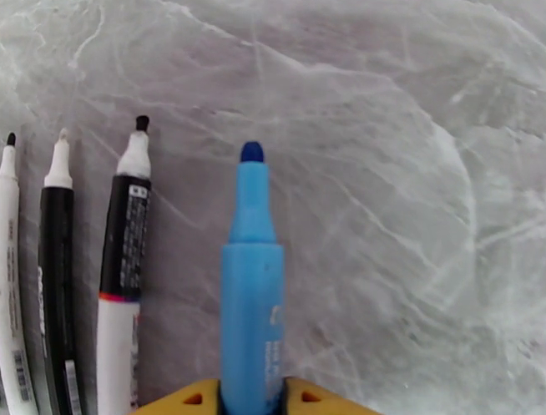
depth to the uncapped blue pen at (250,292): 0.074 m
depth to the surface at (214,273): 0.123 m
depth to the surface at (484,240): 0.123 m
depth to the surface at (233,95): 0.134 m
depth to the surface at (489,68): 0.136 m
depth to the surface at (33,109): 0.136 m
